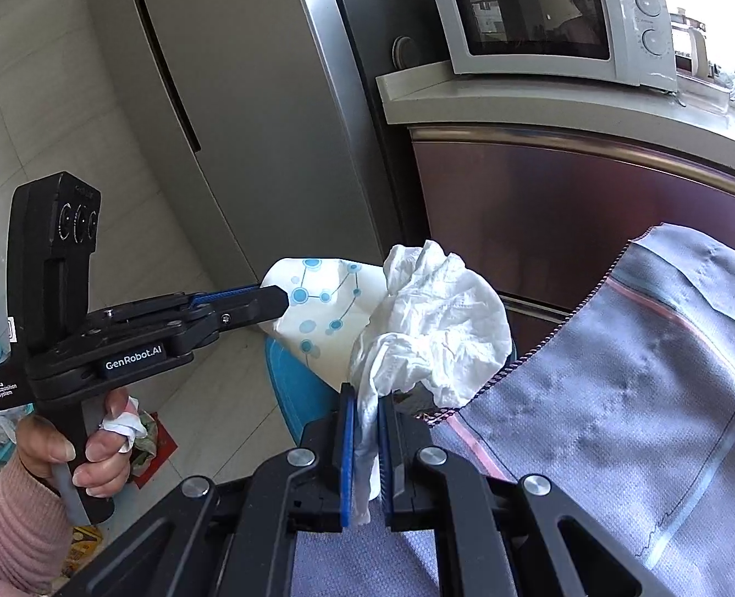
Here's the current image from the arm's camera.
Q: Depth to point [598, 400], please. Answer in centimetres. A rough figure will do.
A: 14 cm
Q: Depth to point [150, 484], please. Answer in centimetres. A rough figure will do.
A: 91 cm
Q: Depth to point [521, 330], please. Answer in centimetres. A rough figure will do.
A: 62 cm
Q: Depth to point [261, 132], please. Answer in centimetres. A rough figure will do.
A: 55 cm
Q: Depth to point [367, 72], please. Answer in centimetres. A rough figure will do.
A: 46 cm
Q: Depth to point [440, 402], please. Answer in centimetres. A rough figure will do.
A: 12 cm
